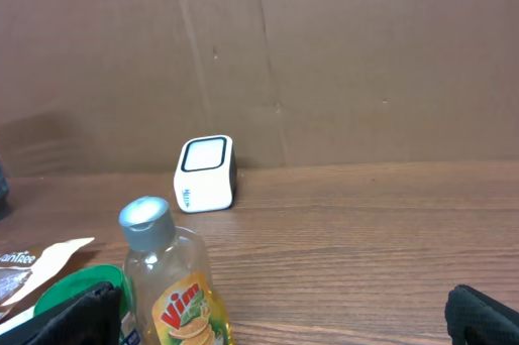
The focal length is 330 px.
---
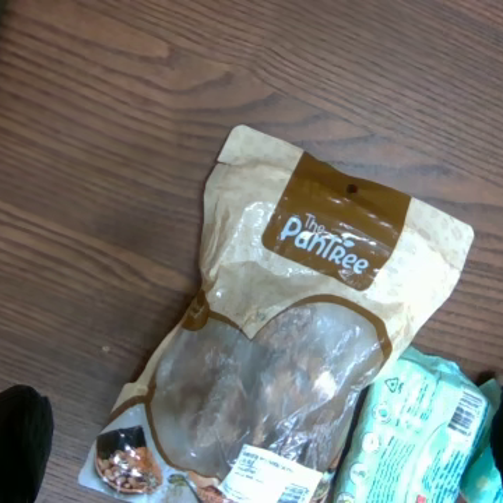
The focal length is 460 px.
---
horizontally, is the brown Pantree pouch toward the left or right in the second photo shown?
Right
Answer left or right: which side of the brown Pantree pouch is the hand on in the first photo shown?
Right
